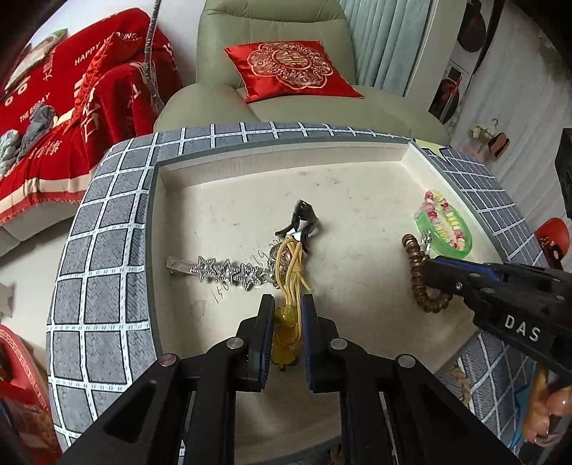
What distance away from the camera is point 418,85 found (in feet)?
2.564

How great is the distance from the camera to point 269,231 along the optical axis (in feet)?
0.529

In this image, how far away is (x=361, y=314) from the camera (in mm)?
134

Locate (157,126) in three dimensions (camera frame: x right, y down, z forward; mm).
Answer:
(-295, -265, 379)

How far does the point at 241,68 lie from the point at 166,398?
2.863 feet

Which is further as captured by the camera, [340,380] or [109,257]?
[109,257]

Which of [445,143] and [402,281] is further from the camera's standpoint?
[445,143]

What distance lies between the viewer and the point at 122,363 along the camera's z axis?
0.315ft

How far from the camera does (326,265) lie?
0.151 m

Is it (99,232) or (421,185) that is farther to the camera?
(421,185)

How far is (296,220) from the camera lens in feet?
0.496

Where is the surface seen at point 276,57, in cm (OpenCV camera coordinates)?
(-4.1, -65.1, 56.2)

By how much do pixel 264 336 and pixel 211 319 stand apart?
2.05 inches

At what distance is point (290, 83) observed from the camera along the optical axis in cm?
56.1

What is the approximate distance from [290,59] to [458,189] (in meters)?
0.719

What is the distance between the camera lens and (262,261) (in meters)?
0.147

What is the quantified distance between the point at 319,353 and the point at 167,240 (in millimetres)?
126

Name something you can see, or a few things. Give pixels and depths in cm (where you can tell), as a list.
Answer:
- shallow cream tray (279, 157): 19.3 cm
- yellow bead pendant (284, 334): 11.3 cm
- silver star hair clip (222, 270): 13.5 cm
- grey checked cloth (104, 258): 12.9 cm
- red-covered sofa (64, 107)
- brown spiral hair tie (417, 275)
